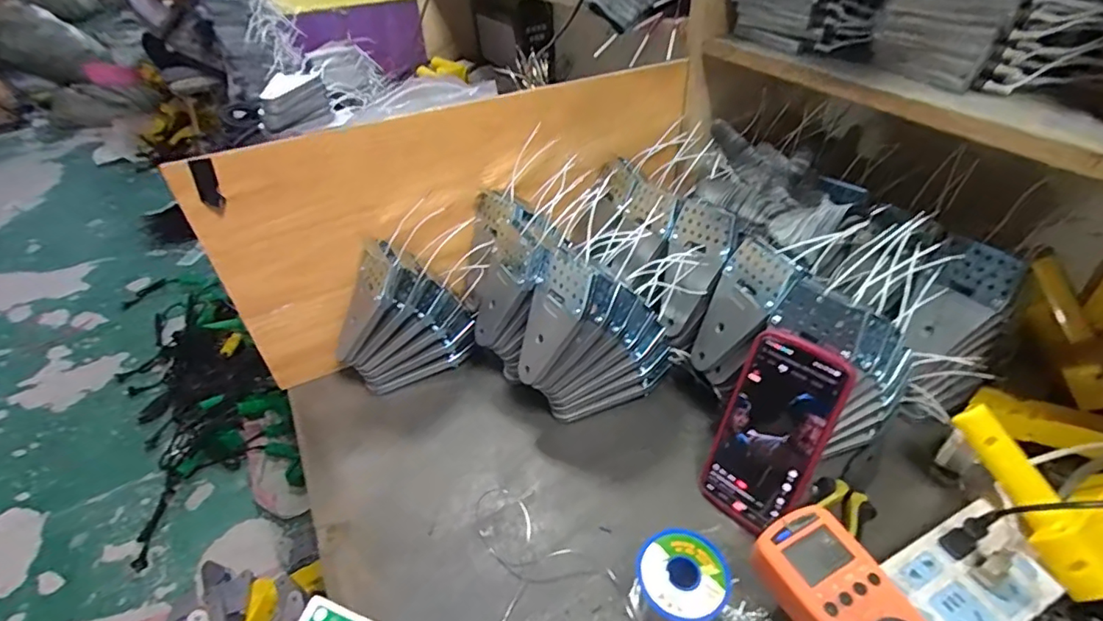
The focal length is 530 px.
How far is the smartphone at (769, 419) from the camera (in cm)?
44.8
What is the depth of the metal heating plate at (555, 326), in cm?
50.1
